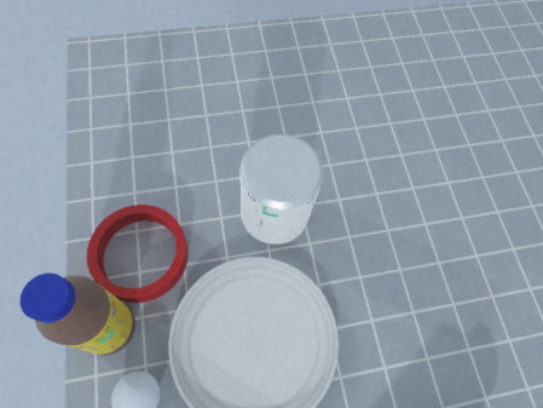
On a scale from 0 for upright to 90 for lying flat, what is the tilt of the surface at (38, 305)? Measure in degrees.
90

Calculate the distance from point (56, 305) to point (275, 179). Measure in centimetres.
19

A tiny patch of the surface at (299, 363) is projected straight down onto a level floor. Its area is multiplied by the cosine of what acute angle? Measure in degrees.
0

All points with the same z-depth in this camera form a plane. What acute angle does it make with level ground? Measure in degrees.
22

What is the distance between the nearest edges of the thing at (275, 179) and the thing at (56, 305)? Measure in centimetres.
14

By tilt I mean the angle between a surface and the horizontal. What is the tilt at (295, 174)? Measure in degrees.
0

